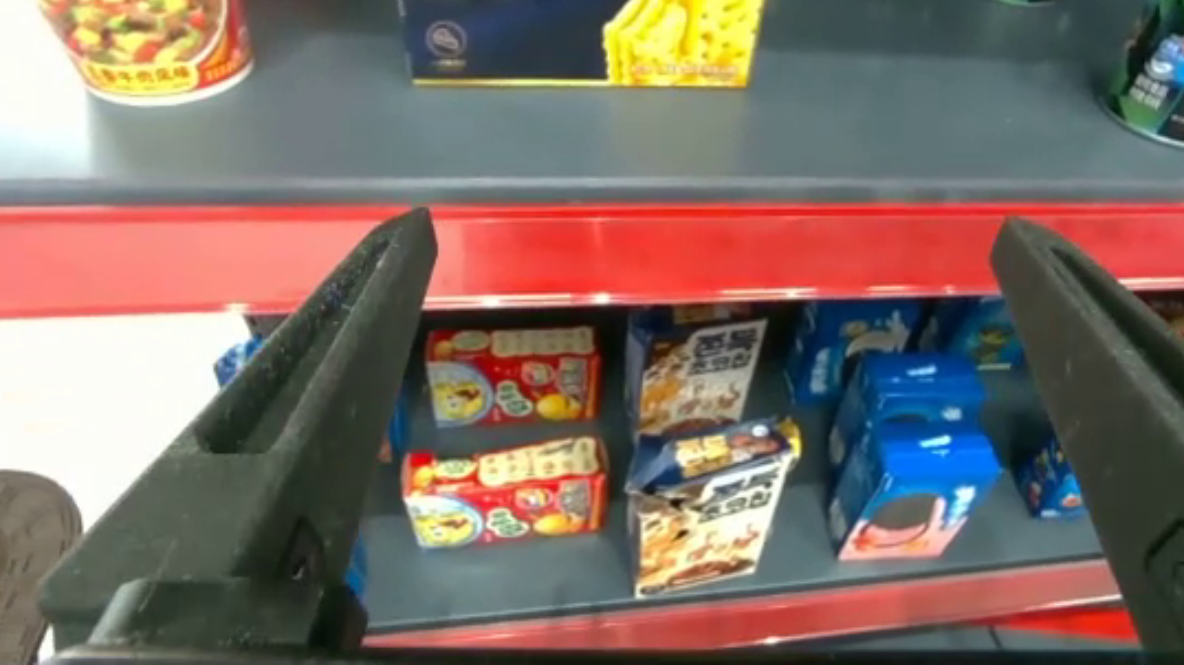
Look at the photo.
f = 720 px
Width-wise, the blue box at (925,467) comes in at 11.8 centimetres.
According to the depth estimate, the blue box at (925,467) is 53.4 centimetres from the camera.
